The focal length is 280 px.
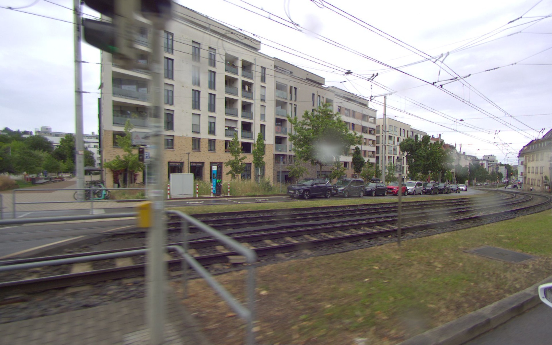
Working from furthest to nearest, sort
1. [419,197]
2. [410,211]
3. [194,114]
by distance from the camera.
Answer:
1. [194,114]
2. [419,197]
3. [410,211]

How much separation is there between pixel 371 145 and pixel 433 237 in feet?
235

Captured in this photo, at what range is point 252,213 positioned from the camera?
11657 millimetres

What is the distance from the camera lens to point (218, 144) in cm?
3845

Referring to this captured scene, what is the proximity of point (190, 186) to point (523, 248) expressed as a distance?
1752 centimetres

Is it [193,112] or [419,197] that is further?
[193,112]

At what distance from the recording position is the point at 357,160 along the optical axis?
33.2 metres

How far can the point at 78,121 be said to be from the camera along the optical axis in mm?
16787

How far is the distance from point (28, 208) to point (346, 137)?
22.4 m

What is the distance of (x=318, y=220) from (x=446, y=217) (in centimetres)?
626

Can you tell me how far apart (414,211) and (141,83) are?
44.1 feet

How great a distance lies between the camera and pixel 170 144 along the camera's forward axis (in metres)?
33.6

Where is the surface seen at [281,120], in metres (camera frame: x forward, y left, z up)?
(49.37, -0.60, 9.10)

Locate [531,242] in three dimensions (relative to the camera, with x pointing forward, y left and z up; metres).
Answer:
(6.32, -5.65, -1.45)

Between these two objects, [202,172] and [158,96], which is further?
[202,172]

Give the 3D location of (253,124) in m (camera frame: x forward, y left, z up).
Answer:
(43.09, 3.76, 7.33)

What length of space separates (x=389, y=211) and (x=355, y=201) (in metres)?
3.07

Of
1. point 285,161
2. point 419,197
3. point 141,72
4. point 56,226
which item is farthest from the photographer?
point 285,161

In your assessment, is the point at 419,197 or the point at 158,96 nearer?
the point at 158,96

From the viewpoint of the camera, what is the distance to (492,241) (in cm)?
627

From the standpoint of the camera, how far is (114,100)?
3037 cm

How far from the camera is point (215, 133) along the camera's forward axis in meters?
38.0

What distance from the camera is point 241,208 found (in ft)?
38.9
